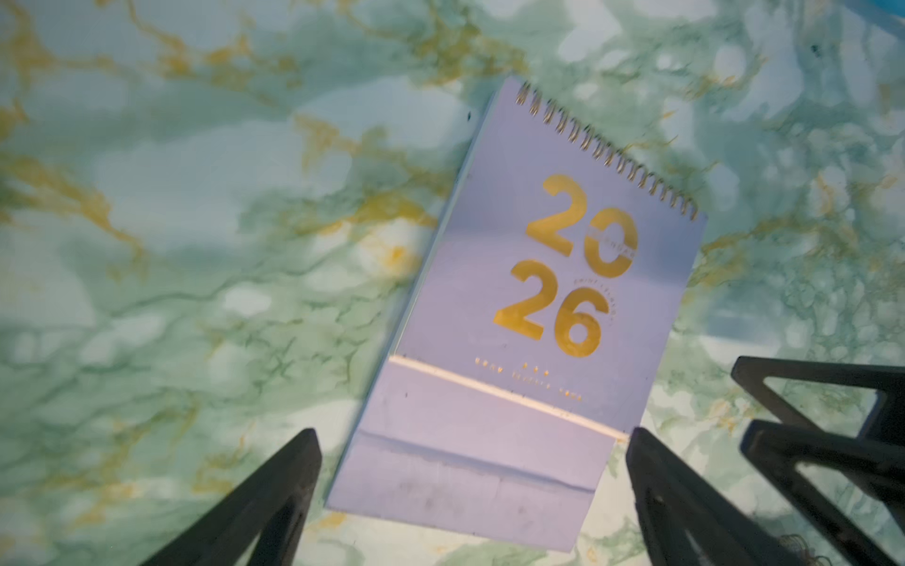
If we only count the gripper's forward direction, how far is the lavender calendar at column 516, row 372 from the fingertips? (in millimetres) 71 millimeters
Q: lateral offset of the lavender calendar at column 516, row 372 from the end effector's fingertips. (in millimetres) right 28 millimeters
